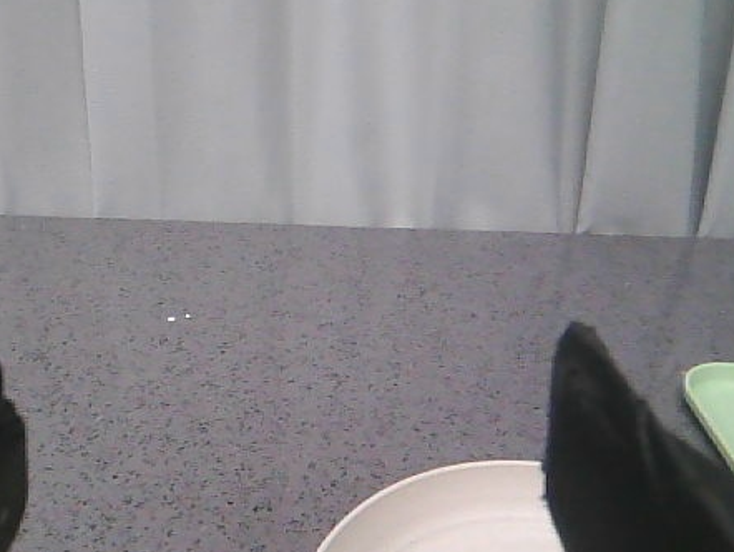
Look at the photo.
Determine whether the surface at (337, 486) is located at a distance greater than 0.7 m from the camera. no
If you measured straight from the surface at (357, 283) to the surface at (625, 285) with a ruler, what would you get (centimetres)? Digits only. 21.8
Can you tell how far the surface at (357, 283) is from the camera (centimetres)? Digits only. 65.9
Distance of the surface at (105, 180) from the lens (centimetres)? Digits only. 73.8
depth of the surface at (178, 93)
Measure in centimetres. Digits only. 70.7
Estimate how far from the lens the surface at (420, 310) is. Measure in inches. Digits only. 24.6
